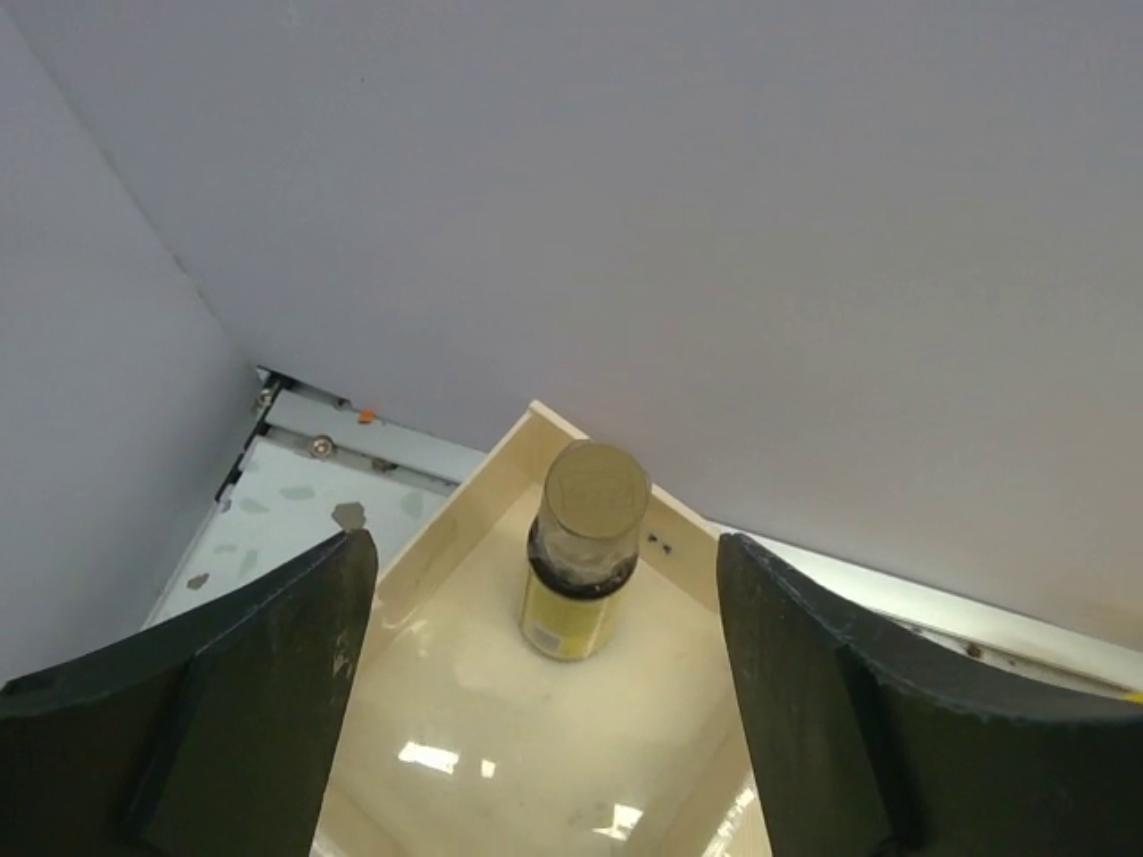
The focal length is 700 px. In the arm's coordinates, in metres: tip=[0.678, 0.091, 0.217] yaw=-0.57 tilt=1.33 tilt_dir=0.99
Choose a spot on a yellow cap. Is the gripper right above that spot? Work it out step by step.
Yellow cap: at (597, 490)
Going straight down, the gripper lands at: (540, 682)
Gap right in the image ≈ 0.014 m
Gap up in the image ≈ 0.027 m
Image right, in the arm's axes = (cos(yaw), sin(yaw)) = (cos(-0.57), sin(-0.57)) = (0.842, -0.540)
Image up, in the arm's axes = (-sin(yaw), cos(yaw)) = (0.540, 0.842)
Move = gap right × image right + gap up × image up = 0.014 × (0.842, -0.540) + 0.027 × (0.540, 0.842) = (0.026, 0.015) m
Target = tip + move = (0.678, 0.091) + (0.026, 0.015) = (0.704, 0.106) m
Length of the move = √(0.026² + 0.015²) = 0.030 m
Lined up (within 0.02 m)? 0.030 ≥ 0.02, so no
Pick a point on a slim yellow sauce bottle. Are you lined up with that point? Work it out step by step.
Slim yellow sauce bottle: at (584, 531)
Going straight down, the gripper lands at: (540, 682)
Gap right in the image ≈ 0.011 m
Gap up in the image ≈ 0.015 m
Image right, in the arm's axes = (cos(yaw), sin(yaw)) = (cos(-0.57), sin(-0.57)) = (0.842, -0.540)
Image up, in the arm's axes = (-sin(yaw), cos(yaw)) = (0.540, 0.842)
Move = gap right × image right + gap up × image up = 0.011 × (0.842, -0.540) + 0.015 × (0.540, 0.842) = (0.017, 0.007) m
Target = tip + move = (0.678, 0.091) + (0.017, 0.007) = (0.695, 0.098) m
Length of the move = √(0.017² + 0.007²) = 0.018 m
Lined up (within 0.02 m)? 0.018 < 0.02, so yes
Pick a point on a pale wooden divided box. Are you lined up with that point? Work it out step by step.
Pale wooden divided box: at (483, 745)
Going straight down, the gripper lands at: (540, 682)
Gap right in the image ≈ -0.024 m
Gap up in the image ≈ -0.026 m
Image right, in the arm's axes = (cos(yaw), sin(yaw)) = (cos(-0.57), sin(-0.57)) = (0.842, -0.540)
Image up, in the arm's axes = (-sin(yaw), cos(yaw)) = (0.540, 0.842)
Move = gap right × image right + gap up × image up = -0.024 × (0.842, -0.540) + (-0.026) × (0.540, 0.842) = (-0.034, -0.009) m
Target = tip + move = (0.678, 0.091) + (-0.034, -0.009) = (0.644, 0.082) m
Length of the move = √((-0.034)² + (-0.009)²) = 0.035 m
Lined up (within 0.02 m)? 0.035 ≥ 0.02, so no
